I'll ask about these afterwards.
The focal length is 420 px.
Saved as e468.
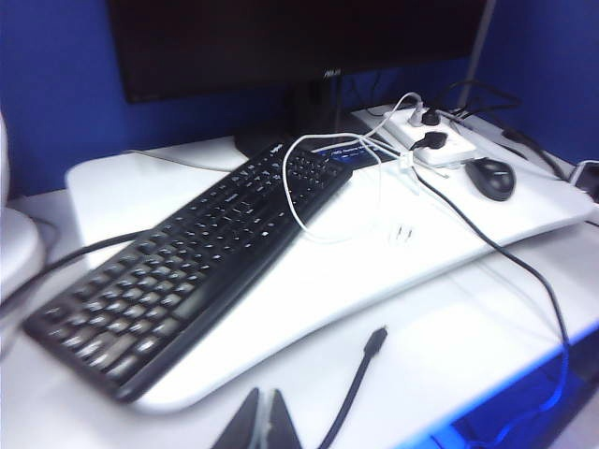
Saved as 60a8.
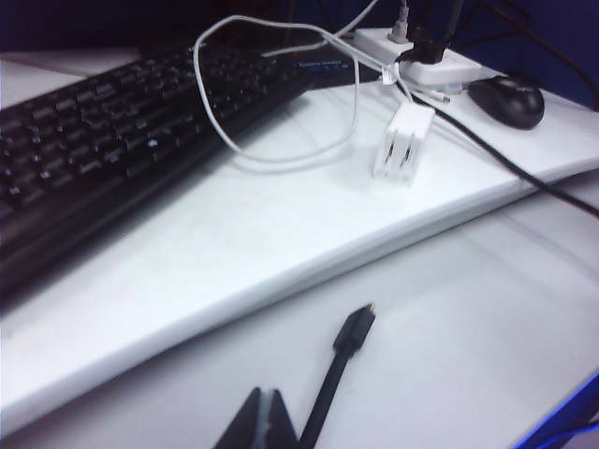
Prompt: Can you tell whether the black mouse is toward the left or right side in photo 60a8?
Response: Right.

